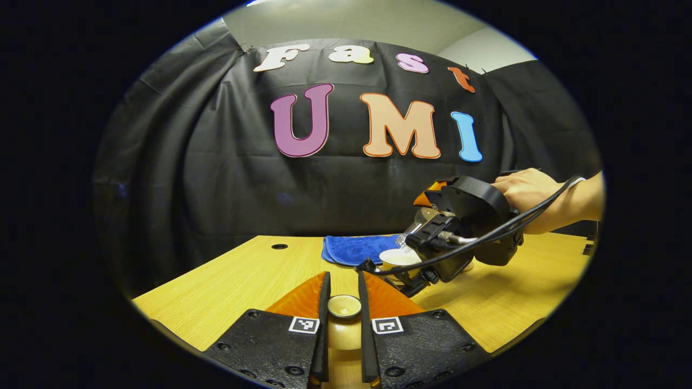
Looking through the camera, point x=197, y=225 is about 496 mm away.
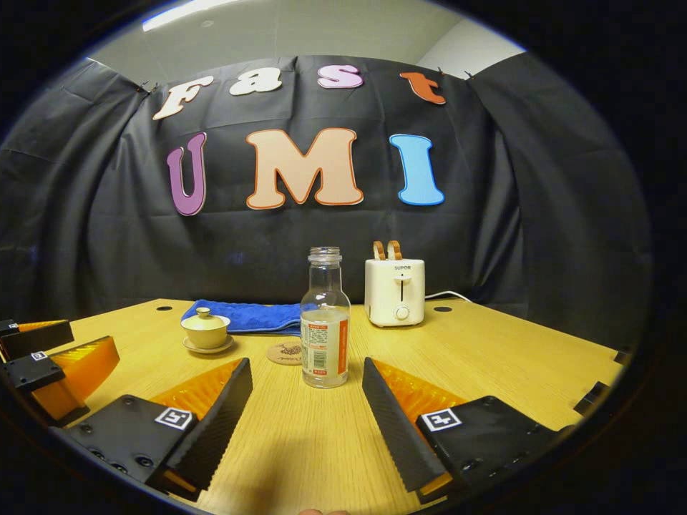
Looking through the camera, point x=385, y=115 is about 654 mm away.
